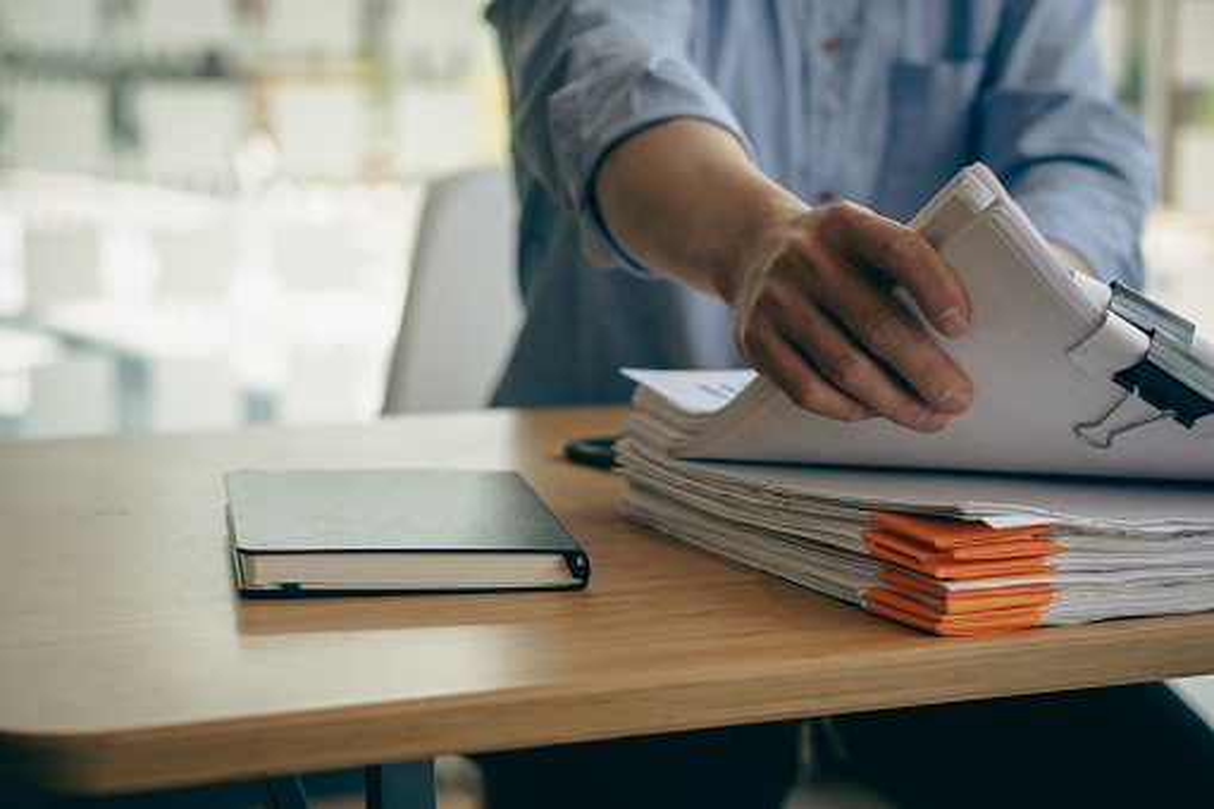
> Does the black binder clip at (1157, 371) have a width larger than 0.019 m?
Yes
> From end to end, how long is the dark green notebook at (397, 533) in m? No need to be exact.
Approx. 0.19 m
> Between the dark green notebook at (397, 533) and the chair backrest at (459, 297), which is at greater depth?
The chair backrest
